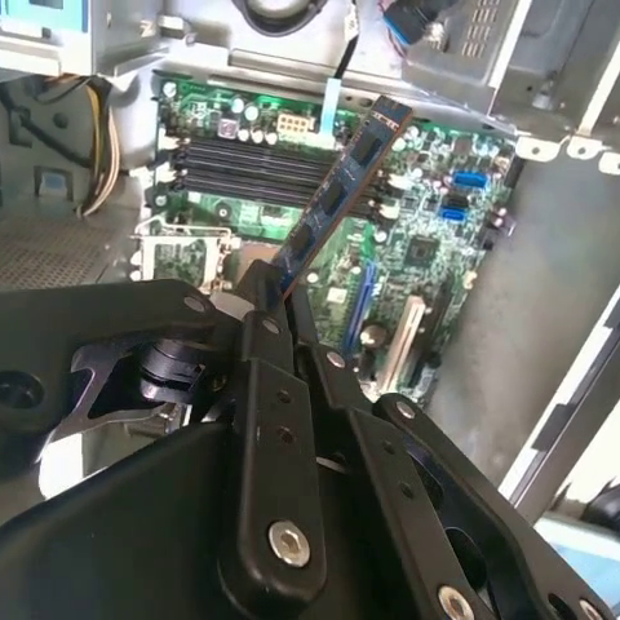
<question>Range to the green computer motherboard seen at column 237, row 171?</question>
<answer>about 13.3 inches</answer>
